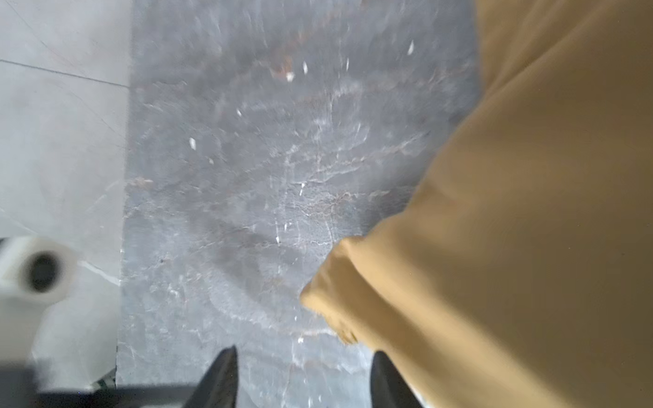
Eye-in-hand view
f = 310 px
How far away from the viewer does pixel <216, 141> sit? Answer in cm.

Maybe 27.0 centimeters.

How far away from the viewer does pixel <427, 335> sit? Answer in cm.

Maybe 14.8 centimeters.

How far away from the viewer does pixel <182, 96> sit? Answer in cm.

Maybe 29.6 centimeters.

How far away from the viewer does pixel <64, 318> sit? Answer in cm.

Maybe 43.6 centimeters.

How far away from the viewer does pixel <17, 164> sit? Answer in cm.

Maybe 35.6 centimeters.

How far away from the viewer does pixel <138, 90> sit? Answer in cm.

Maybe 34.8 centimeters.

Distance of pixel <182, 96> relative to pixel <17, 164>? Answer in cm.

Approximately 24.9 centimeters.

